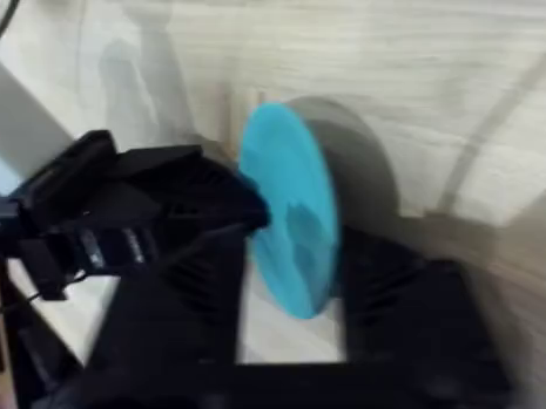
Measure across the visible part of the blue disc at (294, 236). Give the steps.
True span ≈ 11.0 cm
Edge pixels: (276, 103), (306, 318)
Span in the image = √((306 − 276)² + (318 − 103)²) = 217 px
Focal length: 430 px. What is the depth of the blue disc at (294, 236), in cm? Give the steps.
Depth = focal length × true span ÷ span in the image = 430 × 11.0 ÷ 217 = 21.8 cm
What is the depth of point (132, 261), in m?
0.23
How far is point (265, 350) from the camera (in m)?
0.30
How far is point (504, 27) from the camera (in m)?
0.16
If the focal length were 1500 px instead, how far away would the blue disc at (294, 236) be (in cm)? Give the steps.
Depth = focal length × true span ÷ span in the image = 1500 × 11.0 ÷ 217 = 76.0 cm
